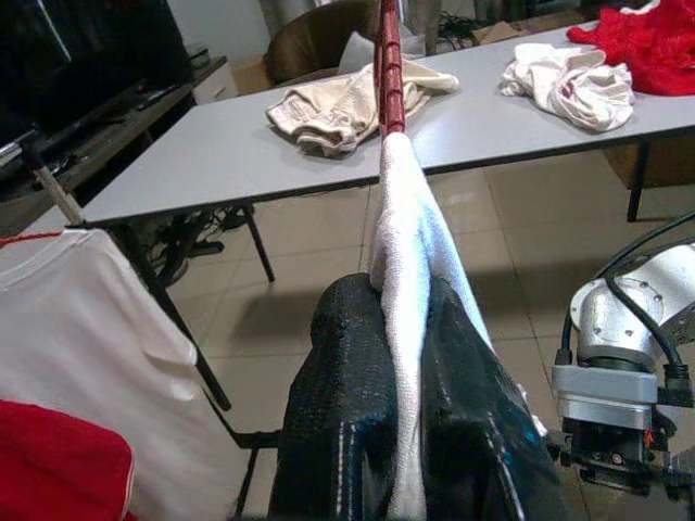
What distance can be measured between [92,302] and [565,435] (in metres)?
0.69

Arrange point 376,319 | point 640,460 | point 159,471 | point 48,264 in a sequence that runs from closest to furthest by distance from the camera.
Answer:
point 376,319
point 640,460
point 48,264
point 159,471

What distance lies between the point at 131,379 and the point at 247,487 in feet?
1.58

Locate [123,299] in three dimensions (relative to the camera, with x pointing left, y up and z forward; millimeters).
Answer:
(374, -63, 722)

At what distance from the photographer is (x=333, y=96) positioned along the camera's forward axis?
101.4 cm

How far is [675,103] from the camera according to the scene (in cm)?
72.4

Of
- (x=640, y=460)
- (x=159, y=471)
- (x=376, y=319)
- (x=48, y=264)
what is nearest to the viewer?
(x=376, y=319)

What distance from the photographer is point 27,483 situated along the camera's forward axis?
1.728 ft

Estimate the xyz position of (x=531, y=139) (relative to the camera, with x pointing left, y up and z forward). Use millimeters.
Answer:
(-305, 206, 742)

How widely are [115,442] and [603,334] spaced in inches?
24.58

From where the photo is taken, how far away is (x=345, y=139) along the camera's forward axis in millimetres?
831

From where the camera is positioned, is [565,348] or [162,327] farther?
[162,327]

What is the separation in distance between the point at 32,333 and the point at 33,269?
0.10 m

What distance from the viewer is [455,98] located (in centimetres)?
94.8

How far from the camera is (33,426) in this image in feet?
1.71

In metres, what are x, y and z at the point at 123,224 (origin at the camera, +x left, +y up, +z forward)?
(0.444, 0.072, 0.855)

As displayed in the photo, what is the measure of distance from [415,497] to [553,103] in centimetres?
86.6

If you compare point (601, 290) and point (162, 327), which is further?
point (162, 327)

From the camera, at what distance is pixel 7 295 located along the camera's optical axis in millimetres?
618

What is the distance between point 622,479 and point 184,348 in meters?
0.68

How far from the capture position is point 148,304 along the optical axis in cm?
73.2

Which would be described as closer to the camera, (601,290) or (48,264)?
(601,290)

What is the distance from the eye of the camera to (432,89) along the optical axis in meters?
0.96
